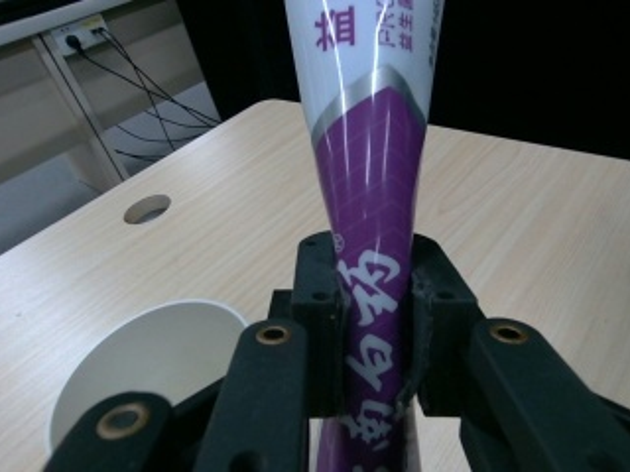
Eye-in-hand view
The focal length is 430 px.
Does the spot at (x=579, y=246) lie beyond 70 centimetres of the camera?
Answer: No.
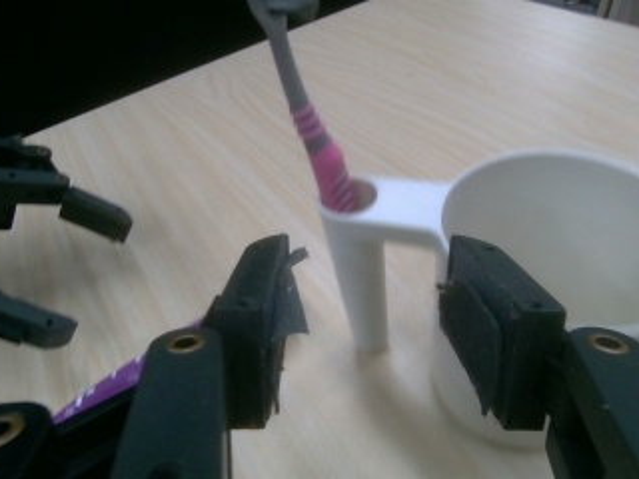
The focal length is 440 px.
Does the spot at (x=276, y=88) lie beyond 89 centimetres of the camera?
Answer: No.
